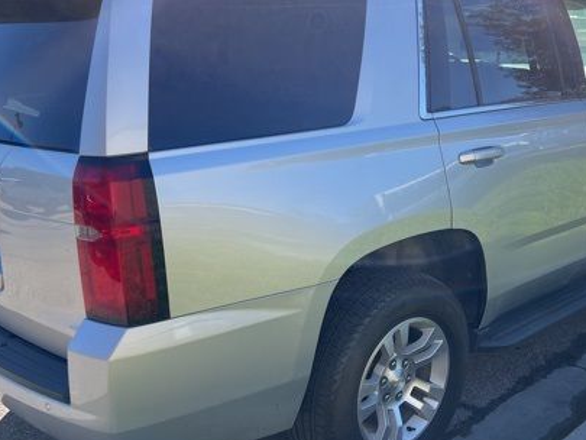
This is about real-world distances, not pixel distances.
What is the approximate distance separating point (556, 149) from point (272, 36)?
5.33ft

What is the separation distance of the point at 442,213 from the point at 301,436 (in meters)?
1.03

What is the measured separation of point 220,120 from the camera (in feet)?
8.17

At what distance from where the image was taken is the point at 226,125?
8.19 feet

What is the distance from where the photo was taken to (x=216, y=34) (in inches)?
99.8

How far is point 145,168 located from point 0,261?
78 centimetres

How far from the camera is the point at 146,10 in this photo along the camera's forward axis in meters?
2.38

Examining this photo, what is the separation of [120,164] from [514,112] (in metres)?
1.96

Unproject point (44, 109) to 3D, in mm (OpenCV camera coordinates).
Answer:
(-811, -361, 2558)

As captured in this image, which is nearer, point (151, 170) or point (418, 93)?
point (151, 170)

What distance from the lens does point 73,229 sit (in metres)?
2.34

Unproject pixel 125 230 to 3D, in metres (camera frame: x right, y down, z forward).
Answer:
(-0.49, 0.03, 2.27)

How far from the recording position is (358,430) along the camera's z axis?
2.90 meters

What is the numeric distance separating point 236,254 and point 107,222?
1.36 ft

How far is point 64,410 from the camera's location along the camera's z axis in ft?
8.03

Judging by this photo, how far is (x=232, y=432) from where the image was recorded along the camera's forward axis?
262cm

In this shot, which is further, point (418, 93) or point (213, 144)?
point (418, 93)

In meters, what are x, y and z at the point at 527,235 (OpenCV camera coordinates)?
(1.09, 0.07, 3.51)

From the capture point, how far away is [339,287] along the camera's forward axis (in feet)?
9.46

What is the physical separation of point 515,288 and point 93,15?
225cm
